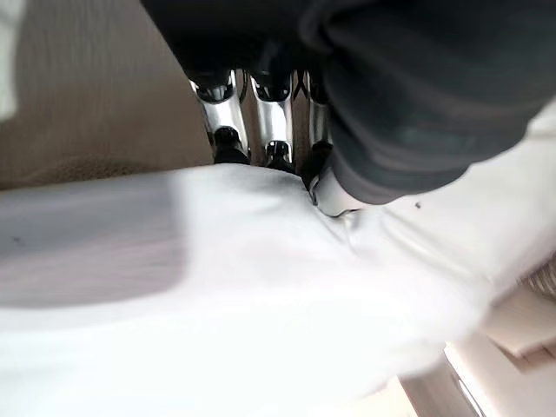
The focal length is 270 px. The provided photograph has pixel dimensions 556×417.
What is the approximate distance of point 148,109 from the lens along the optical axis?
7.77 inches

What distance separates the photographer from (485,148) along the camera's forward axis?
60mm

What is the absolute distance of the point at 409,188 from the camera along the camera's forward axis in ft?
0.252

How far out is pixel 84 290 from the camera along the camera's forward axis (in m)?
0.123

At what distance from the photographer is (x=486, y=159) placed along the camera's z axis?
0.207 feet

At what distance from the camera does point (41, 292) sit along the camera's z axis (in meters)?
0.121

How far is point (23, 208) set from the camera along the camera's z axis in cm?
11.9

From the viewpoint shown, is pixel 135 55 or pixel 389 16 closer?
pixel 389 16

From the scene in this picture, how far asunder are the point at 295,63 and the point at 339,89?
0.024 metres

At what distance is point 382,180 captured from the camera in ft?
0.248

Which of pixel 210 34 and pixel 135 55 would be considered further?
pixel 135 55

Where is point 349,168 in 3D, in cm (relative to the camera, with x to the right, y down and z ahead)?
(1.9, -1.6, 7.8)

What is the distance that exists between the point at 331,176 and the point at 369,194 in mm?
18

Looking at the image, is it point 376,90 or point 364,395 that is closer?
point 376,90

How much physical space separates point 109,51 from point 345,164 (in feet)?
0.702

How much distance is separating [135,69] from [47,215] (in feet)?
0.438

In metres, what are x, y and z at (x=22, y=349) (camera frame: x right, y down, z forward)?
(-0.114, 0.055, 0.117)

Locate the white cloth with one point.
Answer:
[217, 287]
